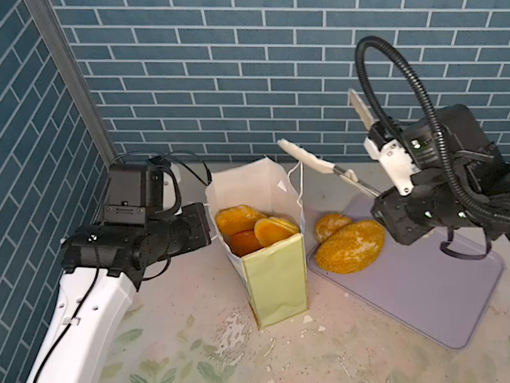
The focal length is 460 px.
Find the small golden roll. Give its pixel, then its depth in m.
(326, 226), 1.044 m
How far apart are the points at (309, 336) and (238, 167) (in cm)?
36.7
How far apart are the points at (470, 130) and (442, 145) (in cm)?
3.9
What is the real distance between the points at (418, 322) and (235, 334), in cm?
37.2
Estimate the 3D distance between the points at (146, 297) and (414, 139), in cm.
75.4
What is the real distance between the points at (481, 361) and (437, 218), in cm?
51.0
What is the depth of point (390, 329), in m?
0.947
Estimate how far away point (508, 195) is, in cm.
40.8
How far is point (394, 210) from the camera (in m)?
0.558
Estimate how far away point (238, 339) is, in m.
0.929
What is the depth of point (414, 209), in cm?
54.8
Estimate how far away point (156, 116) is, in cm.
117.1
